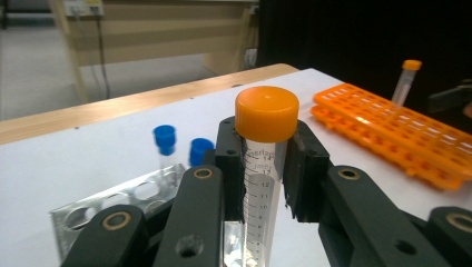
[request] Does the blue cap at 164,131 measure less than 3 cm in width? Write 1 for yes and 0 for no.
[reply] 1
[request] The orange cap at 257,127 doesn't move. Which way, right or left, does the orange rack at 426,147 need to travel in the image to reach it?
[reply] left
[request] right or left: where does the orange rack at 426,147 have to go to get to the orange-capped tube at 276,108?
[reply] left
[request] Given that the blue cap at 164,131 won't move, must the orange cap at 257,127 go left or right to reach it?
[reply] left
